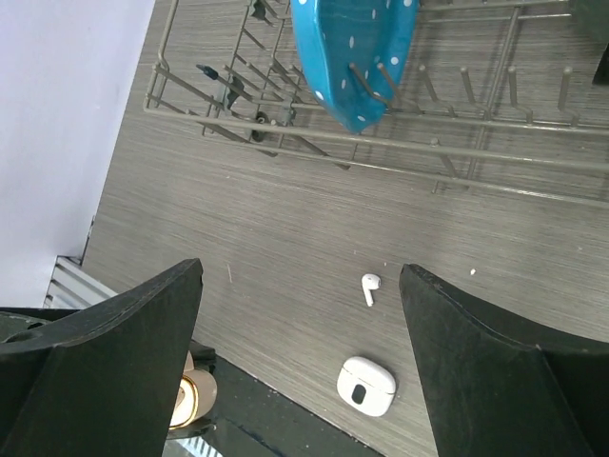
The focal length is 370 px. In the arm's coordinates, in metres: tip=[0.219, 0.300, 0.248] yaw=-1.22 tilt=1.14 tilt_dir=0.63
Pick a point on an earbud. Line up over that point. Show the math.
Earbud: pixel (371, 281)
Going straight down, the gripper lands at: (431, 287)
Error right in the image ≈ -0.053 m
Error up in the image ≈ 0.006 m
Image right, in the arm's axes = (cos(yaw), sin(yaw)) = (cos(-1.22), sin(-1.22)) = (0.344, -0.939)
Image up, in the arm's axes = (-sin(yaw), cos(yaw)) = (0.939, 0.344)
Move = error right · image right + error up · image up = -0.053 · (0.344, -0.939) + 0.006 · (0.939, 0.344) = (-0.013, 0.052) m
New position = tip + move = (0.219, 0.300) + (-0.013, 0.052) = (0.206, 0.352) m
Distance to move = √((-0.013)² + 0.052²) = 0.054 m
Lined up before moving (within 0.02 m)? 0.054 ≥ 0.02, so no
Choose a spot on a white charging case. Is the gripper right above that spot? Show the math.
White charging case: pixel (366, 386)
Going straight down, the gripper lands at: (431, 287)
Error right in the image ≈ -0.057 m
Error up in the image ≈ -0.089 m
Image right, in the arm's axes = (cos(yaw), sin(yaw)) = (cos(-1.22), sin(-1.22)) = (0.344, -0.939)
Image up, in the arm's axes = (-sin(yaw), cos(yaw)) = (0.939, 0.344)
Move = error right · image right + error up · image up = -0.057 · (0.344, -0.939) + (-0.089) · (0.939, 0.344) = (-0.103, 0.023) m
New position = tip + move = (0.219, 0.300) + (-0.103, 0.023) = (0.116, 0.323) m
Distance to move = √((-0.103)² + 0.023²) = 0.106 m
Lined up (within 0.02 m)? 0.106 ≥ 0.02, so no
